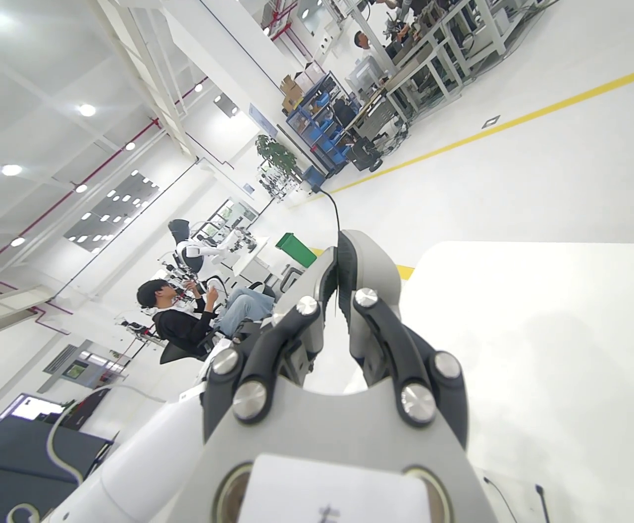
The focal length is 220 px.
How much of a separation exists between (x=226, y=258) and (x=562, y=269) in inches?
126.79

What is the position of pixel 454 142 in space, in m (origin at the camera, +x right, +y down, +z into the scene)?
(1.192, -1.021, 2.205)

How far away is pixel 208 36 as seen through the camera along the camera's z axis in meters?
3.66

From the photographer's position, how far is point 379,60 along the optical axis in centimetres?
357.5

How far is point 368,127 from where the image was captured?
373.6cm

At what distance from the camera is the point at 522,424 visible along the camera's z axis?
244 millimetres

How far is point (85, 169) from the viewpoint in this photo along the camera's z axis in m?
4.57

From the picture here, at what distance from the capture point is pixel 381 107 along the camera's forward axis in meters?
3.65

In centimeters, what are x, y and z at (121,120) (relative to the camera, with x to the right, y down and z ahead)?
(-449.0, -259.2, 460.7)

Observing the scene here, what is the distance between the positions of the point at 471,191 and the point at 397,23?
2.97m

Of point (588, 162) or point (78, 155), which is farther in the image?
point (78, 155)

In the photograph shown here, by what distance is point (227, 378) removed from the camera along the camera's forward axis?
6.5cm

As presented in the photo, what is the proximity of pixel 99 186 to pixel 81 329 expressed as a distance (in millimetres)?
3062

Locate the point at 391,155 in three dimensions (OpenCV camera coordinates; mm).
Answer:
(839, -1364, 3355)

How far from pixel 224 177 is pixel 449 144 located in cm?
561.4

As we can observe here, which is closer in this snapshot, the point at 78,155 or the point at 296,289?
the point at 296,289

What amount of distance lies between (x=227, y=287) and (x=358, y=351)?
306.3cm

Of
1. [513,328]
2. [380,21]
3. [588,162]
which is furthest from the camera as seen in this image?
[380,21]

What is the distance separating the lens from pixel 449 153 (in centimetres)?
217.0

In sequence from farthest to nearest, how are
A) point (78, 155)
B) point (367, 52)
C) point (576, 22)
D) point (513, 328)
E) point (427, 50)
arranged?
point (78, 155) → point (367, 52) → point (427, 50) → point (576, 22) → point (513, 328)

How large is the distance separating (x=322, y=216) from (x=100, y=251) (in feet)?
16.97

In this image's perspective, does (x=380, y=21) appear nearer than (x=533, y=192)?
No

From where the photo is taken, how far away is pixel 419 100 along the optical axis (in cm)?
363.3
